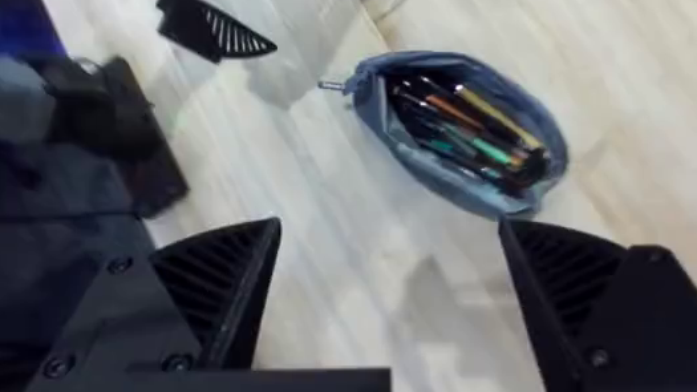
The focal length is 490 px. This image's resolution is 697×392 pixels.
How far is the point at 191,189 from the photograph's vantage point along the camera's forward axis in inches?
23.47

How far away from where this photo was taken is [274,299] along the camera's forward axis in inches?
21.91

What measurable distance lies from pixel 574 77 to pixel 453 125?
13.9 cm

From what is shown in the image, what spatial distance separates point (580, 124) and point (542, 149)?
2.43 inches

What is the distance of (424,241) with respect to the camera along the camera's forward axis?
51.3cm

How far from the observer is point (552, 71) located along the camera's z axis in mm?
491

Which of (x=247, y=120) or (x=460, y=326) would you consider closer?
(x=460, y=326)

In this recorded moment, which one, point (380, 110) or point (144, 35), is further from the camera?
point (144, 35)

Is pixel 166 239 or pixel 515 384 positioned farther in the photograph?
pixel 166 239

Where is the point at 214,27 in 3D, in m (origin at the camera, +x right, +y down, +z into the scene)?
(-0.115, -0.146, 0.426)

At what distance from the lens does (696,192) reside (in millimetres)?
443

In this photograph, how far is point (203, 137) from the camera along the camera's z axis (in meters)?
0.60

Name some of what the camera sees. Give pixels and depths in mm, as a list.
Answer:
- pens (465, 121): 475 mm

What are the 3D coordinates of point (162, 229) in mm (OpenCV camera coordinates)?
(-223, 40, 603)

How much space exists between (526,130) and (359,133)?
0.18 m

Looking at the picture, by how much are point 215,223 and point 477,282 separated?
307mm

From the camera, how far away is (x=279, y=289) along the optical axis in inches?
21.87

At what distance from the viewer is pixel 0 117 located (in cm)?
44.5
